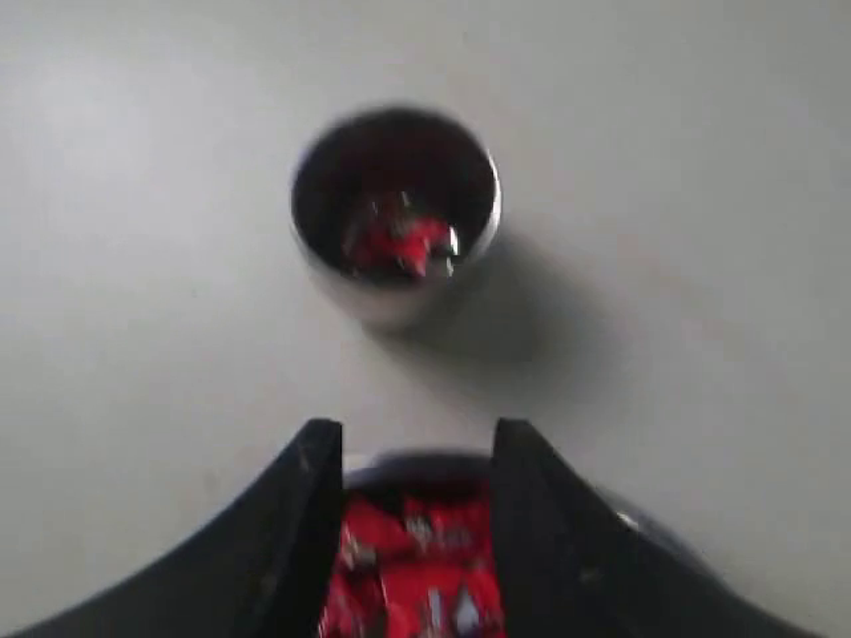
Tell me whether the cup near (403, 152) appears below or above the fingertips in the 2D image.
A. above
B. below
A. above
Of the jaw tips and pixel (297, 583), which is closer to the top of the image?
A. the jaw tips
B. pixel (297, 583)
A. the jaw tips
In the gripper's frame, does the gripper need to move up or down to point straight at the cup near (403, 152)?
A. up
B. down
A. up
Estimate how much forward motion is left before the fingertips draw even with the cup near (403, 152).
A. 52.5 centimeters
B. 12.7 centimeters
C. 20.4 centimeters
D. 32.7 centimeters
B. 12.7 centimeters
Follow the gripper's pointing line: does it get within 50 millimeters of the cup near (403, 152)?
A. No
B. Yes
B. Yes
